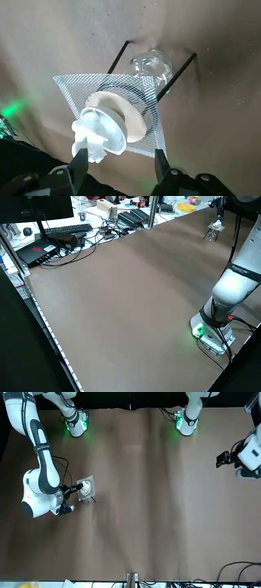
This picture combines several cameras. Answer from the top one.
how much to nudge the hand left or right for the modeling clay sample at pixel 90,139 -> left 3.1 cm
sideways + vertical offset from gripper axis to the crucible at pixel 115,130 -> left 0.7 cm and up 2.2 cm
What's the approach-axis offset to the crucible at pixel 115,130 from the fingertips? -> around 0.7 cm
